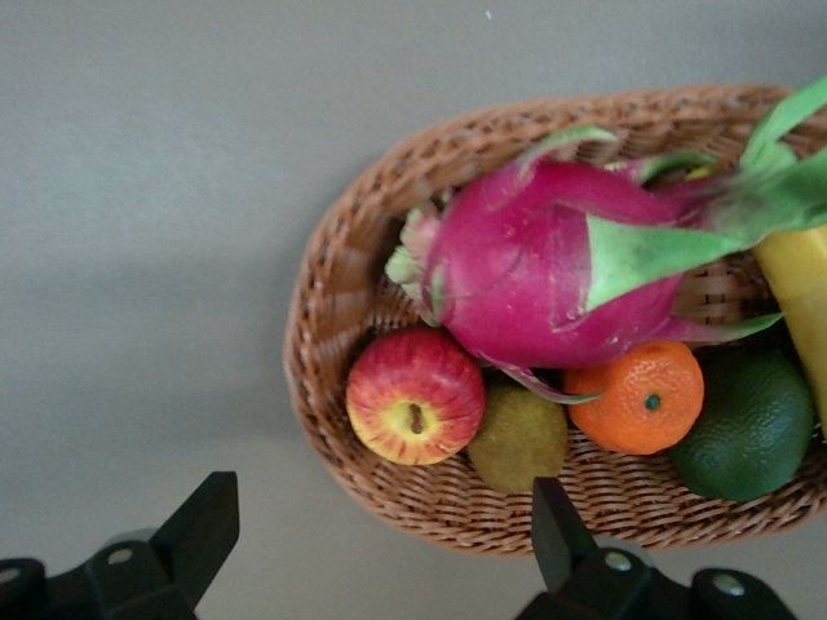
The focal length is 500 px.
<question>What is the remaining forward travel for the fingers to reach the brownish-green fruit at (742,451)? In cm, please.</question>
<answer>around 9.2 centimetres</answer>
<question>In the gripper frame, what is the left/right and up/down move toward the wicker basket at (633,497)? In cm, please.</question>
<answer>14.1 centimetres to the right, 6.0 centimetres down</answer>
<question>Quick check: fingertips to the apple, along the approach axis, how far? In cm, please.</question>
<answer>around 8.0 centimetres</answer>
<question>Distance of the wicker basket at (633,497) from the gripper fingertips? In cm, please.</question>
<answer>around 20.3 centimetres</answer>
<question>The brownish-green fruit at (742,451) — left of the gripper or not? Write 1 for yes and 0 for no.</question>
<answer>0</answer>
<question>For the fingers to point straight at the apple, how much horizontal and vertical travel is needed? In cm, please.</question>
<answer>0.9 centimetres to the right, 1.6 centimetres up</answer>
